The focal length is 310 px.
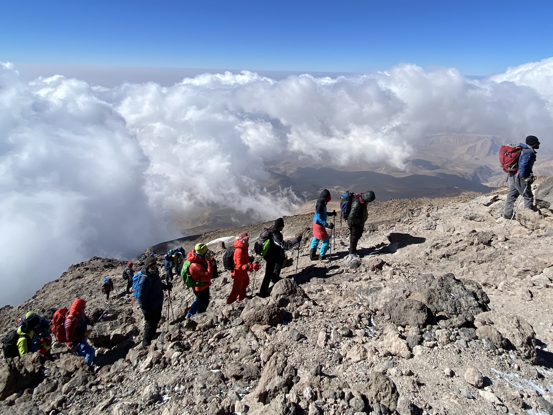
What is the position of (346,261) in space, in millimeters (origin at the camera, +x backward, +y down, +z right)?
(-8661, 1533, 1960)

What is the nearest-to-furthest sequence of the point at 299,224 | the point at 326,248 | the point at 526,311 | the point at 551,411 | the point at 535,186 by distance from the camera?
1. the point at 551,411
2. the point at 526,311
3. the point at 326,248
4. the point at 535,186
5. the point at 299,224

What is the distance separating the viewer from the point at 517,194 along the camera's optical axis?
9530 mm

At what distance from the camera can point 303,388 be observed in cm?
388

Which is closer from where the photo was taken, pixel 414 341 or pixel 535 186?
pixel 414 341

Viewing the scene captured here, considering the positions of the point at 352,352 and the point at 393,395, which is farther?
the point at 352,352

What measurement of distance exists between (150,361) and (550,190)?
11.1 metres

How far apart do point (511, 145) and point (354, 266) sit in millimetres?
6152

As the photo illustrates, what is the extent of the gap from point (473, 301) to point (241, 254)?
4.64m

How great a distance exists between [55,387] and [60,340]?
1157 mm

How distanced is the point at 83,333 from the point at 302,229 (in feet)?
54.0

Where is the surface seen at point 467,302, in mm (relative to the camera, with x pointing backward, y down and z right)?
(-5501, 1727, 3462)

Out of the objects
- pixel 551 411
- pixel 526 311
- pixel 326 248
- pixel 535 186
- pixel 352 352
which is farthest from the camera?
pixel 535 186

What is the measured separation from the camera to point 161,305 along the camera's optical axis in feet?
21.8

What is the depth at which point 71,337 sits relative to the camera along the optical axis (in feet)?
20.4

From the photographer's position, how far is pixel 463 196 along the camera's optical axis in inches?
667

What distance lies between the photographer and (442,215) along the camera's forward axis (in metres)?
12.0

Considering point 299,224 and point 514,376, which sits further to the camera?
point 299,224

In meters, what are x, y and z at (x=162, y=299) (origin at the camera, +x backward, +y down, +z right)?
(-6.62, 1.92, -2.38)

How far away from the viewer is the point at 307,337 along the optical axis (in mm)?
5150

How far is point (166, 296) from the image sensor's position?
36.2 ft

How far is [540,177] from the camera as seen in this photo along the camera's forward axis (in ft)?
49.5

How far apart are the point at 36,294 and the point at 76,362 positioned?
14.8 meters
